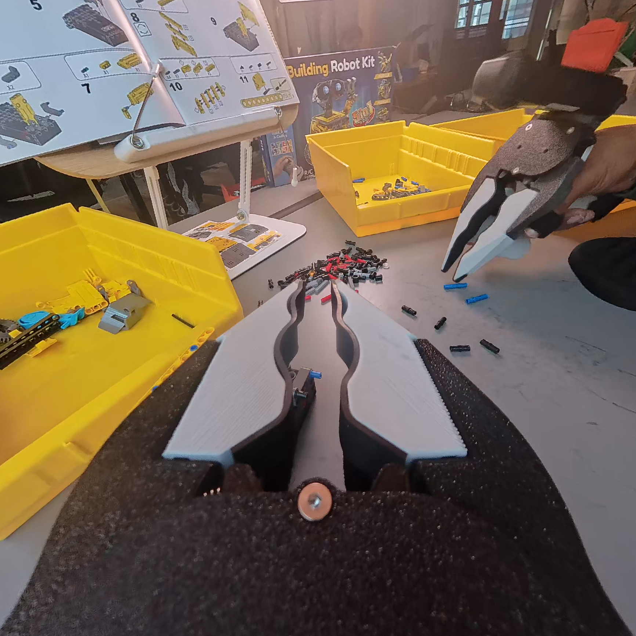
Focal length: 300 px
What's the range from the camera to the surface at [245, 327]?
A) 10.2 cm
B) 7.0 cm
A
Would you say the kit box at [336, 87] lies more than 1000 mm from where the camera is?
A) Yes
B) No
B
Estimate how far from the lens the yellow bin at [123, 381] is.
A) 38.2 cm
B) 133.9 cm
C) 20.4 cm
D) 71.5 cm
C
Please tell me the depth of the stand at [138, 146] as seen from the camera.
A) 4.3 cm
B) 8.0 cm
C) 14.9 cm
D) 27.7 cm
D
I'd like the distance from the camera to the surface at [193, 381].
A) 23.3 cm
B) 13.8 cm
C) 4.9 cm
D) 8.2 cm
D
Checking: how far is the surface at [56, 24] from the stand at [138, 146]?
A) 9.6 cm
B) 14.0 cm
A
